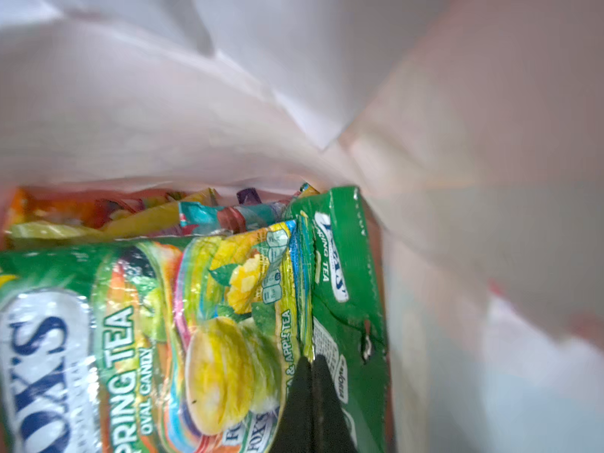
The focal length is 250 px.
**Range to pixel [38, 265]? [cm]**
11.8 cm.

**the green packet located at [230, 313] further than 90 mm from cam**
Yes.

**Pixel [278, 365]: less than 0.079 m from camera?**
No.

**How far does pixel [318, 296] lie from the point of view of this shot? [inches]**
6.0 in.

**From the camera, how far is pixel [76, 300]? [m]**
0.117 m.

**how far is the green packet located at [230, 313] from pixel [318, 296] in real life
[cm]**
5.1 cm.

